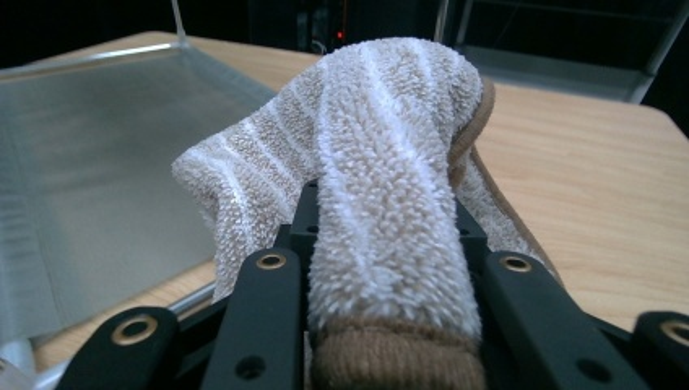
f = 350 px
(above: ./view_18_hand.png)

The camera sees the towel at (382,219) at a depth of 0.073m.
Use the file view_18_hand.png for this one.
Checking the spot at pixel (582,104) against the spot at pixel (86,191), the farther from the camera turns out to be the spot at pixel (582,104).
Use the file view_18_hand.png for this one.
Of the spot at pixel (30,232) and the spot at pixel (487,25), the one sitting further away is the spot at pixel (487,25).
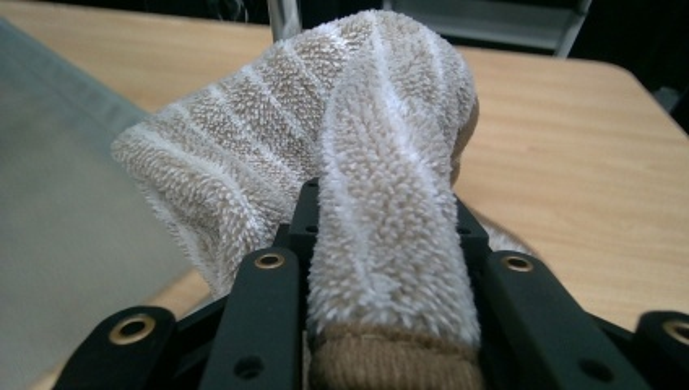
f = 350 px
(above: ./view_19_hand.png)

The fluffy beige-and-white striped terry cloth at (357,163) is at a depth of 0.083m.
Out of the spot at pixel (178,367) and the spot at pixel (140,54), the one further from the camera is the spot at pixel (140,54).
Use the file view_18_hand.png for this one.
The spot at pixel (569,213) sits 0.262m from the camera.
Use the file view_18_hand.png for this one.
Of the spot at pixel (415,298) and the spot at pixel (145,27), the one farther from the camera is the spot at pixel (145,27).
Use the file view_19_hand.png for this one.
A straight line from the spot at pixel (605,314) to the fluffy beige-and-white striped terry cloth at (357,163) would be 0.147m long.
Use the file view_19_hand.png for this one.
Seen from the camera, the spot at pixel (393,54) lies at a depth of 0.106m.
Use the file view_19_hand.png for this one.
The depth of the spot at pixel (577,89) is 0.311m.
